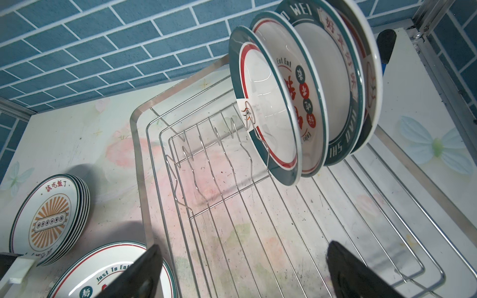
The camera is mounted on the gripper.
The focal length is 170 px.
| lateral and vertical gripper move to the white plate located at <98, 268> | 11.3 inches left, 9.8 inches down |
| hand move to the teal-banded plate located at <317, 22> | 3.1 inches right, 4.9 inches up, 5.7 inches forward |
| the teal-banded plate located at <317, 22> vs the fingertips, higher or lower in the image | higher |
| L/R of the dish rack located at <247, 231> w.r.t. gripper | right |
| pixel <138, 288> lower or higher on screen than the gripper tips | lower |
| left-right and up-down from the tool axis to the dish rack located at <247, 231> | 0.5 inches right, 6.2 inches down |
